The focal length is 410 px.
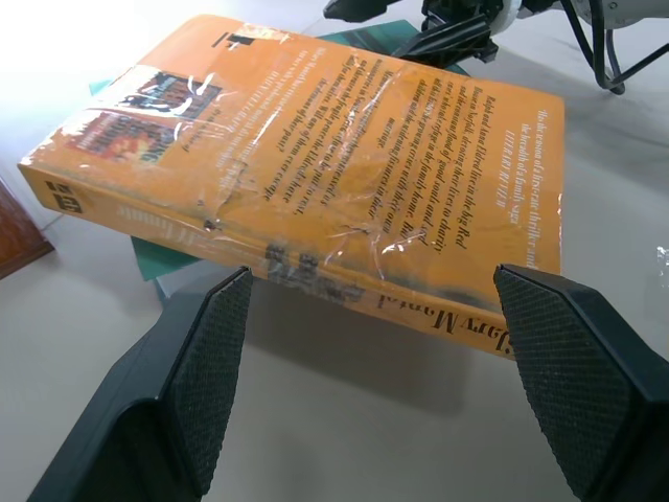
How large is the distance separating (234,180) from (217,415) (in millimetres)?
114

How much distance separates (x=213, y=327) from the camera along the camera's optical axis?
74mm

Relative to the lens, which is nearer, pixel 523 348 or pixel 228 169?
pixel 523 348

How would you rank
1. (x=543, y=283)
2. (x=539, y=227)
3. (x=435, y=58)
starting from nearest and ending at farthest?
(x=543, y=283) → (x=539, y=227) → (x=435, y=58)

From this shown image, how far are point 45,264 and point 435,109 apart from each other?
0.220 m

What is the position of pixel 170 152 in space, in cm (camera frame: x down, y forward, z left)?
(-4.3, 17.6, 7.0)

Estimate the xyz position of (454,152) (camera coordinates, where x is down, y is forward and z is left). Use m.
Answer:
(-0.047, 0.192, -0.056)

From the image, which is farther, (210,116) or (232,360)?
(210,116)

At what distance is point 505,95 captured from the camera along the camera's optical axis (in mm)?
218

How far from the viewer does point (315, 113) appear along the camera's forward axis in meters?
0.200

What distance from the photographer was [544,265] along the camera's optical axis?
0.516 ft

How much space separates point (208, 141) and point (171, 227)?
45 millimetres

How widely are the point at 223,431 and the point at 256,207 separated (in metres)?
0.101

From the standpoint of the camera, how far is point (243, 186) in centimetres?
16.9

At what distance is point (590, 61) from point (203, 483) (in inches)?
15.57

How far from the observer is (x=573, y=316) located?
0.072 m

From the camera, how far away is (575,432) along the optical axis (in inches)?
2.79

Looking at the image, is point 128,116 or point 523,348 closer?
point 523,348

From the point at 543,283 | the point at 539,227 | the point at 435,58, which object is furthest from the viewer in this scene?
the point at 435,58

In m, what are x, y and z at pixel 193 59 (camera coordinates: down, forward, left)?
(-0.103, 0.217, 0.075)

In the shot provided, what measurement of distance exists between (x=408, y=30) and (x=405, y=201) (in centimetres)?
25.1

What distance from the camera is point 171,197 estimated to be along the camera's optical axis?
6.39 inches

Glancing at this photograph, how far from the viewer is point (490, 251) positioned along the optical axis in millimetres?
160
